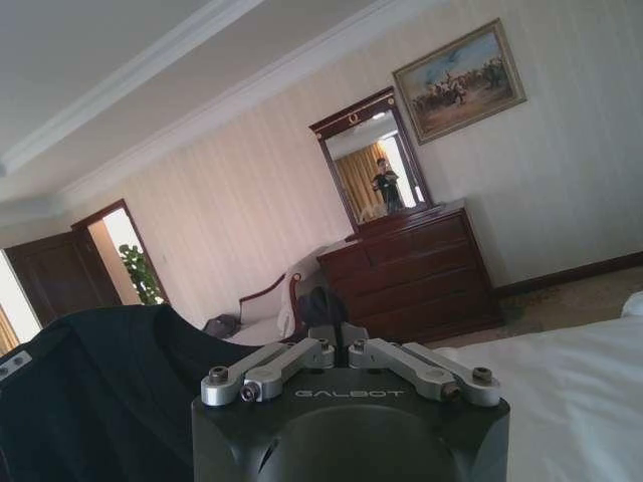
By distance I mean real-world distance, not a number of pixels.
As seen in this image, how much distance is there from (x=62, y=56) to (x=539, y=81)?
313.0cm

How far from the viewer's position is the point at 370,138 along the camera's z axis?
3226 mm

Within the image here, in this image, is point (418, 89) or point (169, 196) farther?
point (169, 196)

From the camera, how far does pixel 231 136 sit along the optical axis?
3.699m

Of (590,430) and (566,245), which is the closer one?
(590,430)

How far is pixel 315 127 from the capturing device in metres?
3.301

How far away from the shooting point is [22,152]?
324.2 cm

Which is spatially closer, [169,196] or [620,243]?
[620,243]

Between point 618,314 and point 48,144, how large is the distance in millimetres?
4213

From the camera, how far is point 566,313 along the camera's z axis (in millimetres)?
2589

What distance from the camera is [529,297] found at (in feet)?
9.862

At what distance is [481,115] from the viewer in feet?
9.648

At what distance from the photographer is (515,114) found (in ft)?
9.413

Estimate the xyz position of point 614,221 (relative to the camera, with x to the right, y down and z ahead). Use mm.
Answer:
(2134, -157, 2806)

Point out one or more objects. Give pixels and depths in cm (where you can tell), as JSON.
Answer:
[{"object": "T-shirt", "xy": [101, 397]}, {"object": "dresser", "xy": [422, 271], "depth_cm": 288.1}]

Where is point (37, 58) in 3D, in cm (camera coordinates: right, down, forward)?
(-163.4, -107.7, 226.8)

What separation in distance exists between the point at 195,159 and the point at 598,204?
346.2cm

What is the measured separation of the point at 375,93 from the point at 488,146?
0.961 metres
